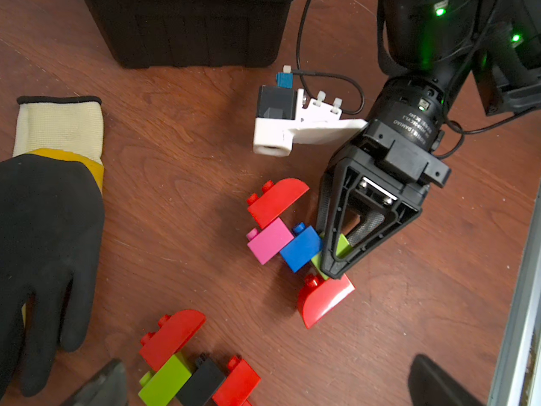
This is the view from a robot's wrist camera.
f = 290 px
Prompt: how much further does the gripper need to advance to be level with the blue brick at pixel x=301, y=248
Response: ~4.6 inches.

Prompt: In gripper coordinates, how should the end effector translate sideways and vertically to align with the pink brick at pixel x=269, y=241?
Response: Left: 0.1 inches, down: 1.4 inches.

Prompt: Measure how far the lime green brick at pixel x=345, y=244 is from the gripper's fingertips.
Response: ~5.4 inches.

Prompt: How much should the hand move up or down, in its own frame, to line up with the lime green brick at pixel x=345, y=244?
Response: Down: 1.5 inches.

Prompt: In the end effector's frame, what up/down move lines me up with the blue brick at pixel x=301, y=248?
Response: Down: 1.6 inches.

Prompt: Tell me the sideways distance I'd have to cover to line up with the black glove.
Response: Left: 8.2 inches.

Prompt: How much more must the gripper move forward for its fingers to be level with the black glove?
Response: ~5.1 inches.

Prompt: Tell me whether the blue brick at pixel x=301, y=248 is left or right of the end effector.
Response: Right.

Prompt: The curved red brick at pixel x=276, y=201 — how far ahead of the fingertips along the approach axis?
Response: ~5.5 inches.

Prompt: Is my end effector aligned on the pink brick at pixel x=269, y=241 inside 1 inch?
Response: No.

